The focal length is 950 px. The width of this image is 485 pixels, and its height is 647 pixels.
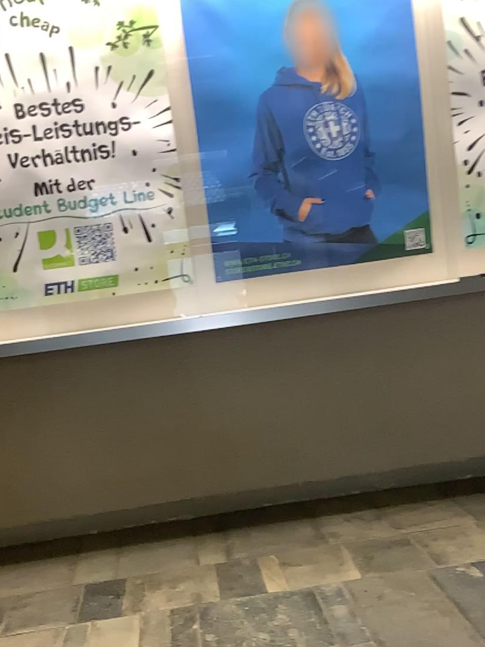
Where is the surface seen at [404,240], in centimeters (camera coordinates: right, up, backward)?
(61, 31, -360)

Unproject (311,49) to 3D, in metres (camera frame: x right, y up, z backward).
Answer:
(0.25, 0.99, -3.51)

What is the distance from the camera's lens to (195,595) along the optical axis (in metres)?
2.81

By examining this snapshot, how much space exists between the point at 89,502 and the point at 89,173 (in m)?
1.24

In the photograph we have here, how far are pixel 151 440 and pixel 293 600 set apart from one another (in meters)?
1.11

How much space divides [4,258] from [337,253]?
123 centimetres

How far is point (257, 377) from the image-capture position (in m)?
3.64

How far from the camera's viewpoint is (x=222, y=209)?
11.6 feet

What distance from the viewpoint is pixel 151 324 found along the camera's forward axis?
11.3 ft

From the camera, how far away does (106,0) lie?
343cm

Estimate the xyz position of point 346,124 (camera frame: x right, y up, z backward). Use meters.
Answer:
(0.38, 0.73, -3.55)

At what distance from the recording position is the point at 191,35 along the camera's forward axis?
3.47 m

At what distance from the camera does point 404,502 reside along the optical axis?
11.5ft

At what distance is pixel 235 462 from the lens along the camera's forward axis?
12.0ft

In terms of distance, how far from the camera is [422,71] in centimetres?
355
